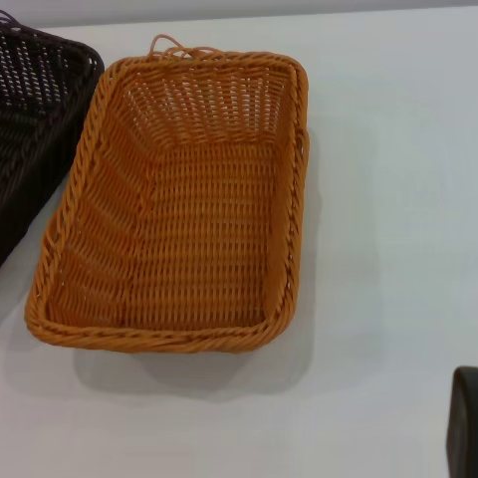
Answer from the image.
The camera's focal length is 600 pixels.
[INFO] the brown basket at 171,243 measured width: 8 inches
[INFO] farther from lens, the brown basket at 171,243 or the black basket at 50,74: The black basket
